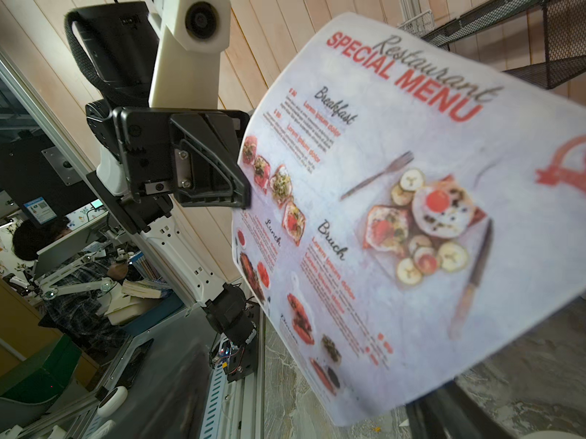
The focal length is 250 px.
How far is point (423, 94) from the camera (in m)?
0.080
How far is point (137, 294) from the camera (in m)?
0.834
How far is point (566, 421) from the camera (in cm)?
26.6
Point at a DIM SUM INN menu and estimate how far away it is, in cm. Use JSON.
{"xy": [451, 197], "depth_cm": 7.1}
